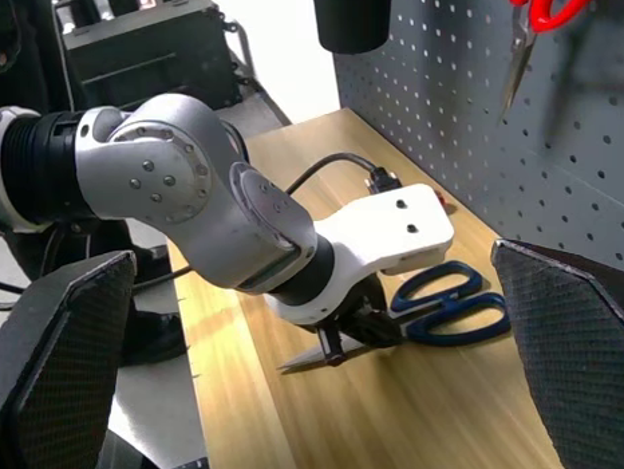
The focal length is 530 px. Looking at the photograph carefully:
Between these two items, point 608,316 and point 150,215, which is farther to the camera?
point 150,215

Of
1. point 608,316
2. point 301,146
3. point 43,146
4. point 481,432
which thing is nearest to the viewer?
point 608,316

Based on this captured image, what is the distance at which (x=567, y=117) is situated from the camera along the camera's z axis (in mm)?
348

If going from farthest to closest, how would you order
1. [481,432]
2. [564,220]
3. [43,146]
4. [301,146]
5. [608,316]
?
[301,146] → [564,220] → [481,432] → [43,146] → [608,316]

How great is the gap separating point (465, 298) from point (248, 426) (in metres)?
0.194

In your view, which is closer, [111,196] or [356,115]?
[111,196]

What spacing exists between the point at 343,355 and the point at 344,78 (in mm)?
469

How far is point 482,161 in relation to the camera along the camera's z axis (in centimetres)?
46.3

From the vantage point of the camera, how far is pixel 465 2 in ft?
1.324

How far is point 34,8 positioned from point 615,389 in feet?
3.023

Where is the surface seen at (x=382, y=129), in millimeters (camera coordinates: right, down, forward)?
(87, -132, 672)

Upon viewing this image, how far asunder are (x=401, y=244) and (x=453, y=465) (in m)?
0.134

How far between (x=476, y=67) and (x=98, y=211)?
0.308m

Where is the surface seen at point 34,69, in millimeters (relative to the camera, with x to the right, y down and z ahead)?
(-435, -260, 786)

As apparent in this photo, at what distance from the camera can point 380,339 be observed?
37.6 centimetres

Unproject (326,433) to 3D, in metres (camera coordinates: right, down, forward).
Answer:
(0.009, 0.130, 0.348)

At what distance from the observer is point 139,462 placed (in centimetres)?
48.4

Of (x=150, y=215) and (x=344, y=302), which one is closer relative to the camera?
(x=150, y=215)

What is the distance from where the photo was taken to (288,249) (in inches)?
11.02

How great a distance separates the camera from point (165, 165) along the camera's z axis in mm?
246

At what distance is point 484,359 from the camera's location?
37.5 cm

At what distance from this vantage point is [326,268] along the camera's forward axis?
1.052ft

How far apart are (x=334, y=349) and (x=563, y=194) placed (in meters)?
0.192
